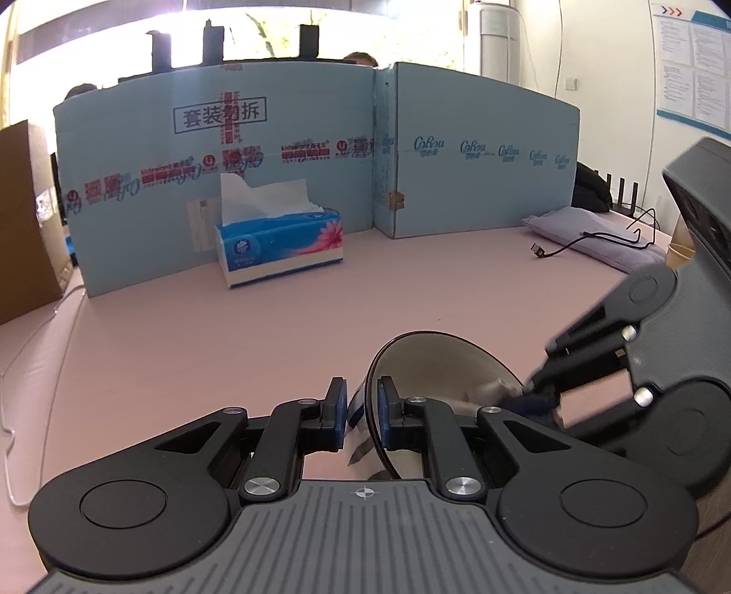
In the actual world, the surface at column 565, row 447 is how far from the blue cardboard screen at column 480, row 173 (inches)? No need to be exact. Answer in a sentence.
That's roughly 22 in.
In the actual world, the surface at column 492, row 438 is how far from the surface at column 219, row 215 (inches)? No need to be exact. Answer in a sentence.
That's roughly 18 in.
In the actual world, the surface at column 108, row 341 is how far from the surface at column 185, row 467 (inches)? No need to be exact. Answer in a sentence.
That's roughly 13 in.
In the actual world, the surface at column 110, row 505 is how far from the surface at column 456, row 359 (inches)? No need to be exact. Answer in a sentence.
That's roughly 7 in.
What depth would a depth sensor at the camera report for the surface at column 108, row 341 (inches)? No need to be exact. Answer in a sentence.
The depth is 12 in.
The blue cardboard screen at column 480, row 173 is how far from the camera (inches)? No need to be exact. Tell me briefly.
Estimated at 21 in.
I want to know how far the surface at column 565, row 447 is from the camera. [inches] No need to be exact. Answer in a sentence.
It's roughly 3 in from the lens.
